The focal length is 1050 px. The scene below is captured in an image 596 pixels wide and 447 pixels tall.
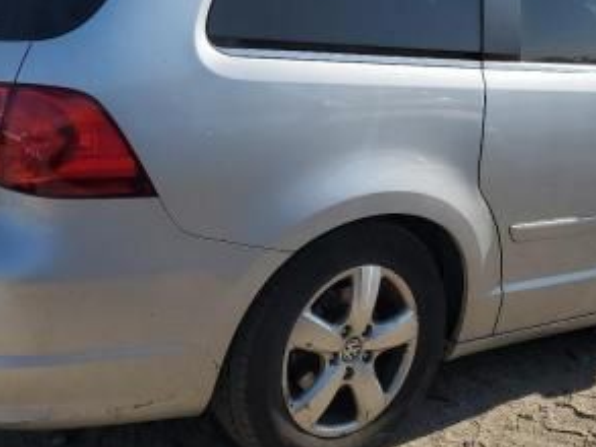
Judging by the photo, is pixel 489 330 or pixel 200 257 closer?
pixel 200 257

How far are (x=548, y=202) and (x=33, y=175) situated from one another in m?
1.64

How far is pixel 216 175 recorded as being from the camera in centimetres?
254

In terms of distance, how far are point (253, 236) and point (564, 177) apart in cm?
119

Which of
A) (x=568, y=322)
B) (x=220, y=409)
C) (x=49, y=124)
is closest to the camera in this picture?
(x=49, y=124)

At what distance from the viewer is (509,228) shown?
3214mm

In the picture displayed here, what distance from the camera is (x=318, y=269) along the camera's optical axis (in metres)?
2.79

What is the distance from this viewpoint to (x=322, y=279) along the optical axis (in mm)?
2818

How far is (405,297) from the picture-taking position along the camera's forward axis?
120 inches

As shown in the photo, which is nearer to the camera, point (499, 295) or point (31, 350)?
point (31, 350)

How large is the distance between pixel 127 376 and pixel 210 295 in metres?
0.28

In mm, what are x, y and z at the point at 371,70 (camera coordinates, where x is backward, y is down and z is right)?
(-2799, -415, 198)

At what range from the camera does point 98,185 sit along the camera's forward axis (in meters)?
2.43

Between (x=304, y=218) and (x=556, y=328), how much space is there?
1354mm

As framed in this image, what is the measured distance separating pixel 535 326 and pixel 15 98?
193cm

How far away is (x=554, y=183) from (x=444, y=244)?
45 cm

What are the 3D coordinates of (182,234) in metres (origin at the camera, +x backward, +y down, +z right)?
(-2.54, 0.02, -0.27)

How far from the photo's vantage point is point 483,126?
9.92 ft

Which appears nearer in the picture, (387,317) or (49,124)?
(49,124)

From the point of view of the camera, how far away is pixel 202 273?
260 centimetres

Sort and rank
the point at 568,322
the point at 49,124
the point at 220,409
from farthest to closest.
the point at 568,322 > the point at 220,409 > the point at 49,124

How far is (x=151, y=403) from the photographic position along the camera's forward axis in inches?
107

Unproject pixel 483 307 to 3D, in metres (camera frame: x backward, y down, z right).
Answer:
(-3.29, 0.26, 0.58)
